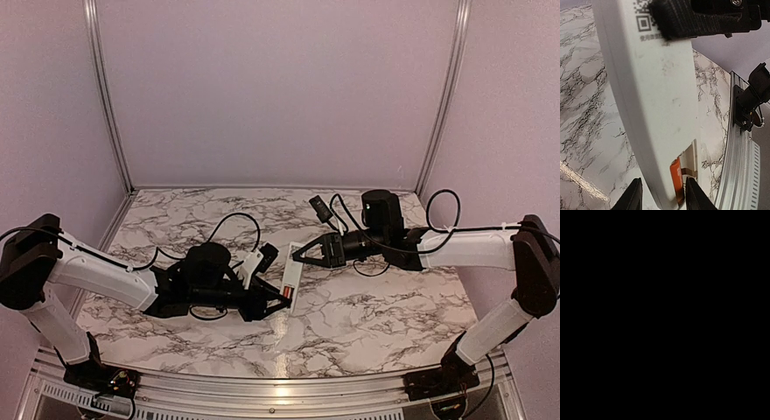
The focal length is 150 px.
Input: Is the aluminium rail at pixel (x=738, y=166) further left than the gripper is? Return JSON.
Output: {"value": false}
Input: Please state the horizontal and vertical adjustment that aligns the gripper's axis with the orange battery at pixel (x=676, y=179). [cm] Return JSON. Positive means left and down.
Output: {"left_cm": -0.7, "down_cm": -2.1}
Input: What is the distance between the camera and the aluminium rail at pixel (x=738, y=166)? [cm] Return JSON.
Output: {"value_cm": 27.9}
